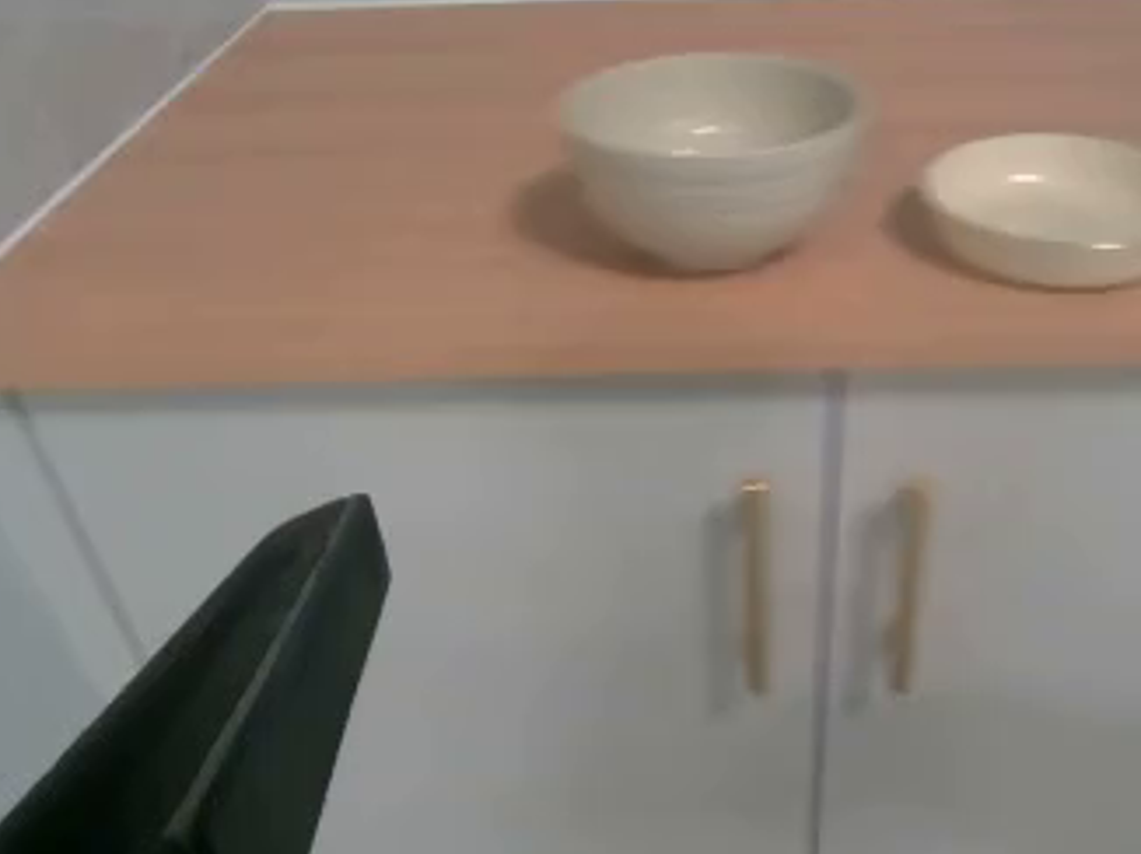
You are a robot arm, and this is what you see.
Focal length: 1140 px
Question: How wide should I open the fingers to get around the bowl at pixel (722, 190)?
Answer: Something like 12.3 cm.

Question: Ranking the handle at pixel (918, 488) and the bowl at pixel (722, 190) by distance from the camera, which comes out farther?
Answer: The farther one is the handle.

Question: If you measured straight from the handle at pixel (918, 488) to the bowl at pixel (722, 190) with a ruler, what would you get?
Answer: Somewhere around 17.4 cm.

